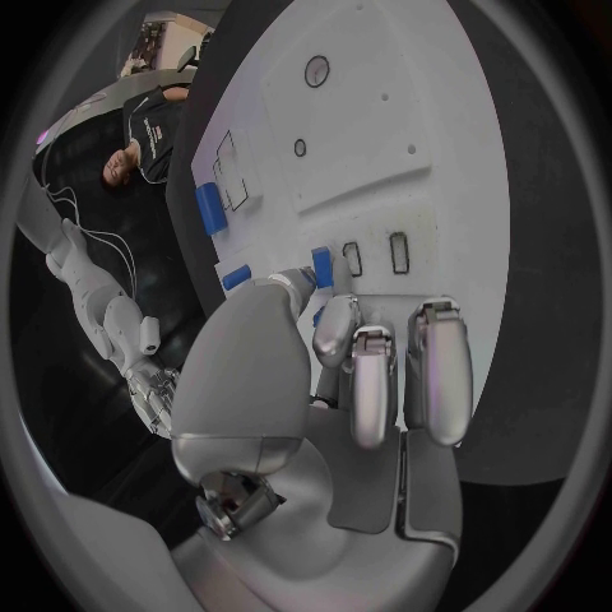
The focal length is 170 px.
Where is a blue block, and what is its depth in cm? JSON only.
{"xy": [209, 203], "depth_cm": 20.0}
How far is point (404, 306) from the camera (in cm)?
12.4
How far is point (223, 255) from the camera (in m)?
0.266
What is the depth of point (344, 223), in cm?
12.2
